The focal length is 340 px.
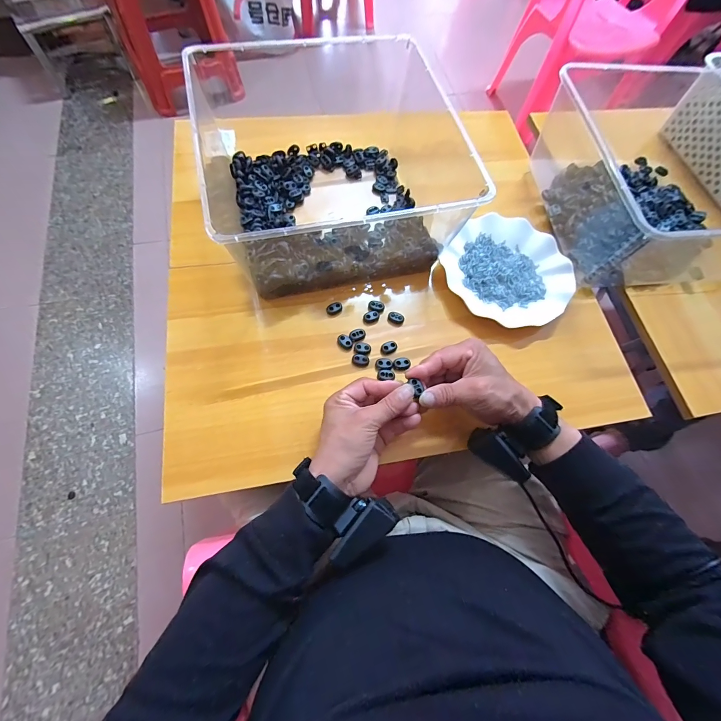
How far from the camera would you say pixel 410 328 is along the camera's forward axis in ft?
1.500

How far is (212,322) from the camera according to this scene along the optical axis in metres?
0.432

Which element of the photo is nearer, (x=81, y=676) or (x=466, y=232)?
(x=466, y=232)

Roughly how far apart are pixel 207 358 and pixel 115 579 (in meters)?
0.660

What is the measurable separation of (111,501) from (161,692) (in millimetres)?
687

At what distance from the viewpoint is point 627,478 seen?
0.337m

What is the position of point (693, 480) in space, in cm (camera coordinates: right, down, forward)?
(93.9, 33.7, 96.1)

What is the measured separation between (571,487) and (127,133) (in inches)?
66.99

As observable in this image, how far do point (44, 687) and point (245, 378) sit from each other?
804 mm

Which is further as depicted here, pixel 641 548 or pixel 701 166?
pixel 701 166

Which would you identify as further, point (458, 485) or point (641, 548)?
point (458, 485)

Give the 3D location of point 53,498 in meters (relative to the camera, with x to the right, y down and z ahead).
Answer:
(-0.705, 0.318, 0.784)

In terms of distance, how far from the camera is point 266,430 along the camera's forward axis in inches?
15.35

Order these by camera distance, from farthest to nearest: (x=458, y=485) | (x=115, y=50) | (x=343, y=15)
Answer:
(x=343, y=15)
(x=115, y=50)
(x=458, y=485)

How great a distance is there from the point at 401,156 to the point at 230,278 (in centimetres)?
35.1

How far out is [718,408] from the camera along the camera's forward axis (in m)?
0.455

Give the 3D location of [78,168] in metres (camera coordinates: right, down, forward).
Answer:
(-0.974, -0.662, 1.177)

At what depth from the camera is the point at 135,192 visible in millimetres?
1139

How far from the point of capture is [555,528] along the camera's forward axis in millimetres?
413

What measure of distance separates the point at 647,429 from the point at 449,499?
25.39 inches

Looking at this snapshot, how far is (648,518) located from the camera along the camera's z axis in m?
0.324

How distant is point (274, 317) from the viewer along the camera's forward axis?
1.455ft

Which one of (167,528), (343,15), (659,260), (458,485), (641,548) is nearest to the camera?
(641,548)
